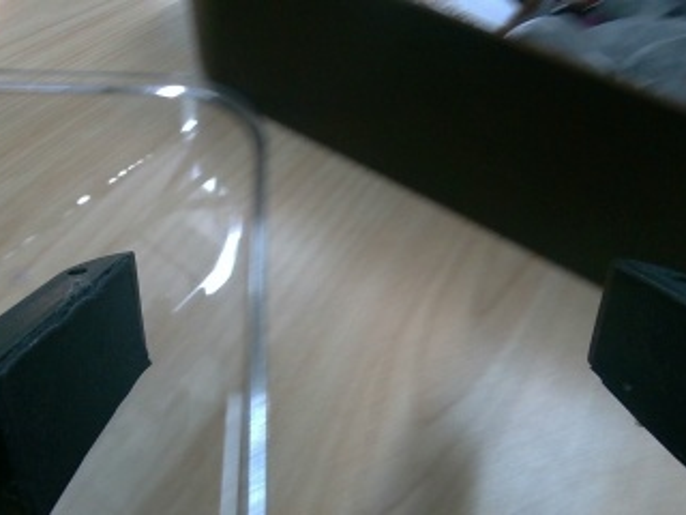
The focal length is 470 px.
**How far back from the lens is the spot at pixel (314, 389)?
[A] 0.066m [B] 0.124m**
[B] 0.124m

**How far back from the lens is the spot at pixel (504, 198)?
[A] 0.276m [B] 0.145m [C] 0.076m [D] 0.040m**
[B] 0.145m

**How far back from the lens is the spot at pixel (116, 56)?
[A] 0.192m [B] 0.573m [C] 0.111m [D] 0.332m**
[A] 0.192m

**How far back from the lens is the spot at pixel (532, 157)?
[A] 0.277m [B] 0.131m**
[B] 0.131m

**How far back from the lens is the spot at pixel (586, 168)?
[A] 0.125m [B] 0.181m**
[A] 0.125m

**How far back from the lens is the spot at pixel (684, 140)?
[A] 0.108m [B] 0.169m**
[A] 0.108m

